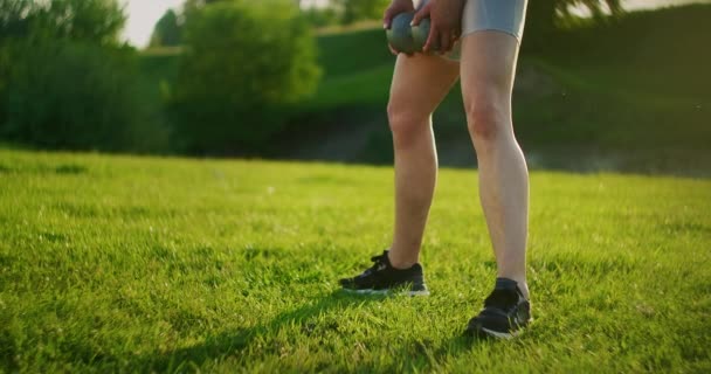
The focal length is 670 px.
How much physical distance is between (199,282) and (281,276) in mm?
489

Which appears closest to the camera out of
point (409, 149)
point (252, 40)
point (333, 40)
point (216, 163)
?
point (409, 149)

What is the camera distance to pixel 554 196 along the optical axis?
8.77 metres

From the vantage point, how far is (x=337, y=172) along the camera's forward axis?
14570 mm

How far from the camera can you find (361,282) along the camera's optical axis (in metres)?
3.53

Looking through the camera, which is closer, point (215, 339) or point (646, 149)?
point (215, 339)

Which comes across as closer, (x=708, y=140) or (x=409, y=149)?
(x=409, y=149)

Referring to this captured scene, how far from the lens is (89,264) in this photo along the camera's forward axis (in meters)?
3.48

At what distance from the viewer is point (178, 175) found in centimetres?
1057

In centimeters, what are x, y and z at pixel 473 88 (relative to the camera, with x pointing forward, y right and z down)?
(283, 50, -42)

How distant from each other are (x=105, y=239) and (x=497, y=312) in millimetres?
2553

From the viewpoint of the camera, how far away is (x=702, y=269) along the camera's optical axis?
3.82 metres

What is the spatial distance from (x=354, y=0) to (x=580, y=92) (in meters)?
54.7

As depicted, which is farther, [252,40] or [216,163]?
[252,40]

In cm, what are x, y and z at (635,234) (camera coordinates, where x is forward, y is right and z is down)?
(521, 218, 37)

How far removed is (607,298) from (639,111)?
2711 cm

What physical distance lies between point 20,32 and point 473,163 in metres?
20.2

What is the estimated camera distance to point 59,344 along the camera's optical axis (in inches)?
92.1

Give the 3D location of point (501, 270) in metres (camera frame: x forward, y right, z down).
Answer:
(2.77, 0.60, 0.35)

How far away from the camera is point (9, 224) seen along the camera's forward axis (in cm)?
423

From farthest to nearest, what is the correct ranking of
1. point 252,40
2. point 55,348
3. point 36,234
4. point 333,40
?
1. point 333,40
2. point 252,40
3. point 36,234
4. point 55,348

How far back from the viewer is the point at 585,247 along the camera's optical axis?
4.55 metres

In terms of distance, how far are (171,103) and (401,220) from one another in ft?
135
